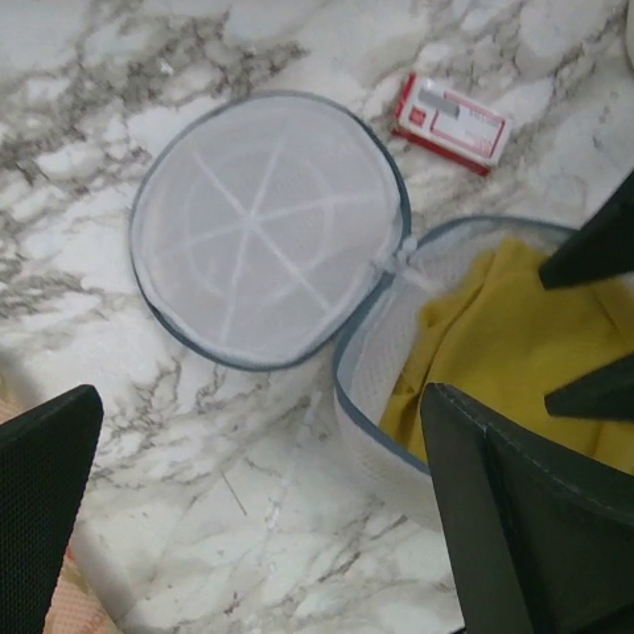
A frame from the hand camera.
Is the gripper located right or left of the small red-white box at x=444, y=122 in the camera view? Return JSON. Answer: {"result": "left"}
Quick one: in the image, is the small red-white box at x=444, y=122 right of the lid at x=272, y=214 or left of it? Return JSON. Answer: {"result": "right"}
